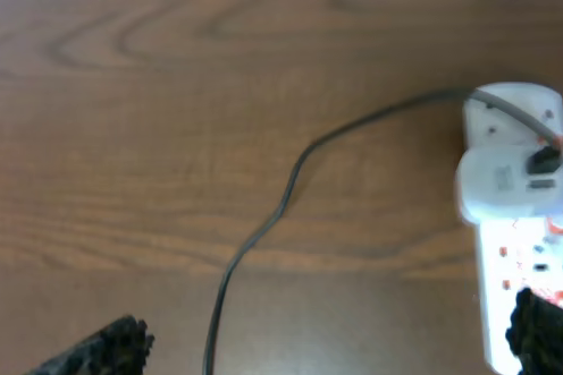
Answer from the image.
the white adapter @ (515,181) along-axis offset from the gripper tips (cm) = 14
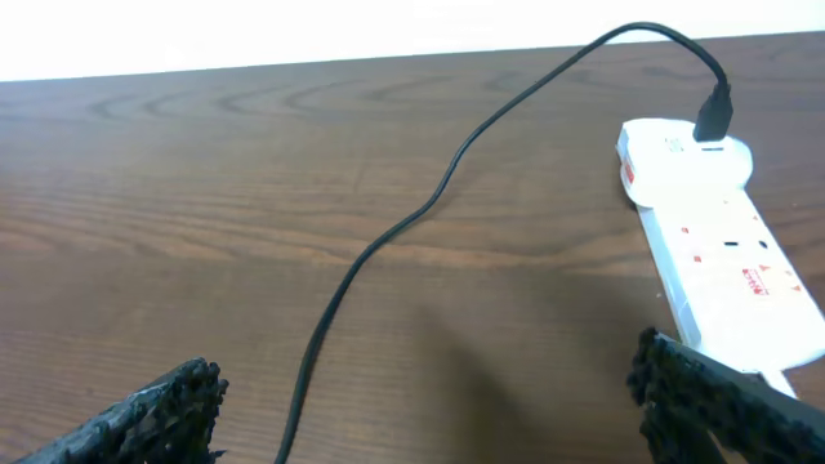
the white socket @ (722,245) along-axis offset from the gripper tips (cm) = 15
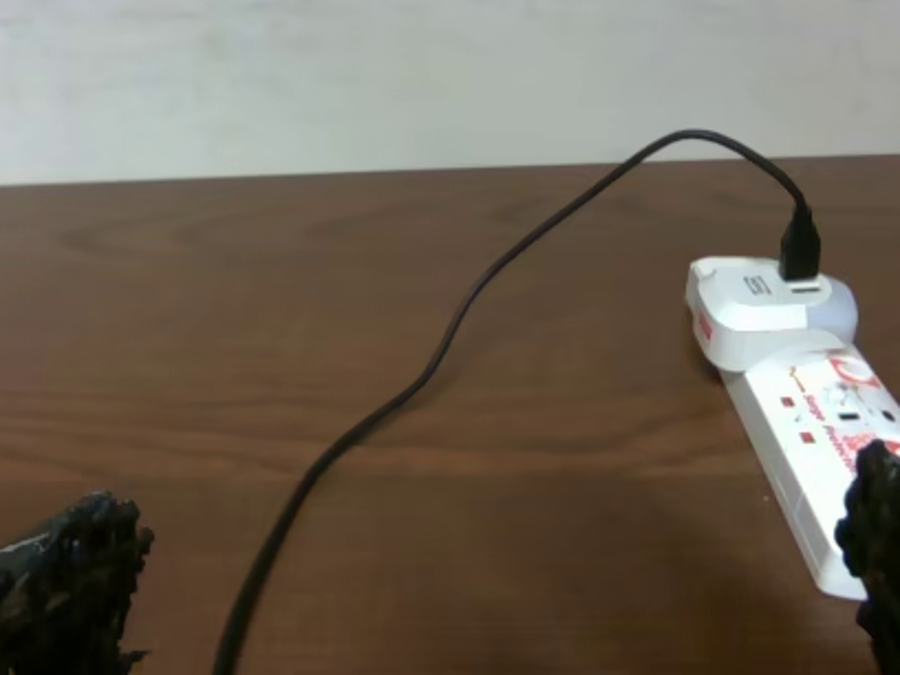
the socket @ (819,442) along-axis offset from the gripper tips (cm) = 17
